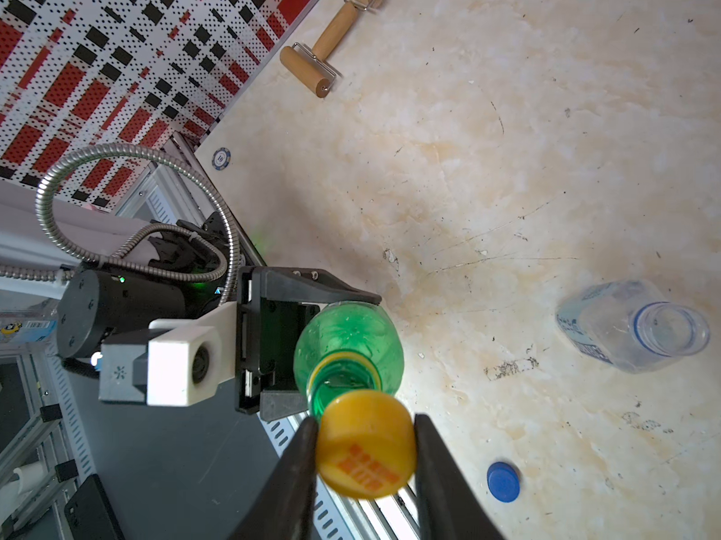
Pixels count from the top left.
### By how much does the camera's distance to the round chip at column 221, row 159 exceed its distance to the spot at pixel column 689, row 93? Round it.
24 cm

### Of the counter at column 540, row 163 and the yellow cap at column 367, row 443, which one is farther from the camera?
The counter

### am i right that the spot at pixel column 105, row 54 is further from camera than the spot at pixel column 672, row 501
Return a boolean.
True

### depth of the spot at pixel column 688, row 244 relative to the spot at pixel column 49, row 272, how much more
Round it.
7 cm

